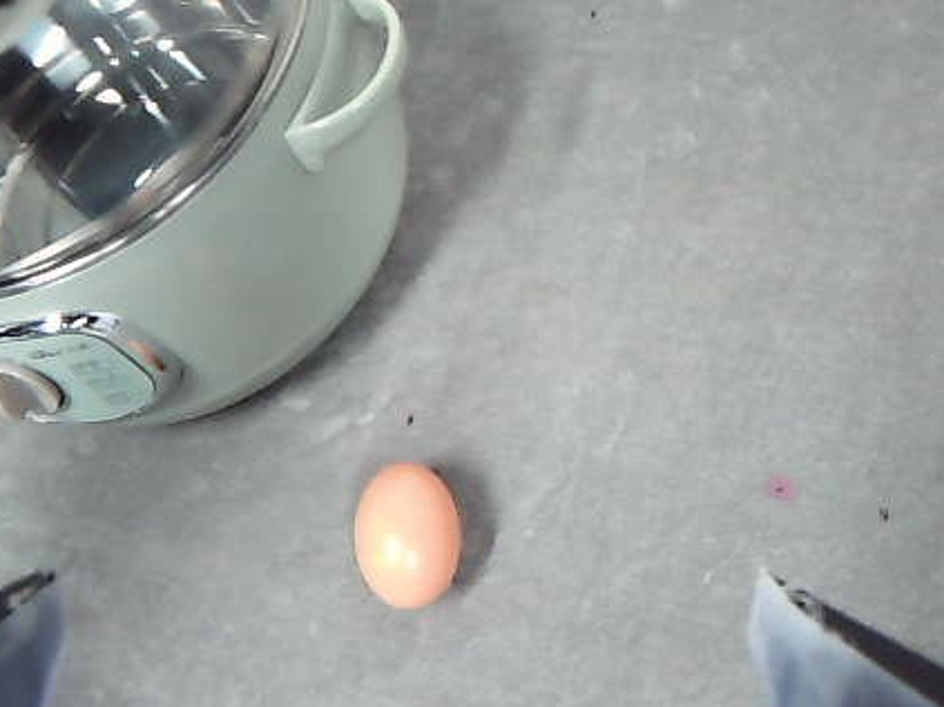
Which horizontal direction in the frame leads the egg at (x=405, y=525) to the knob at (x=14, y=391)? Format: JSON
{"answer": "left"}
Which is it in the photo: is the egg at (x=405, y=525) up or down from the knob at (x=14, y=391)? Format: JSON
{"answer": "down"}
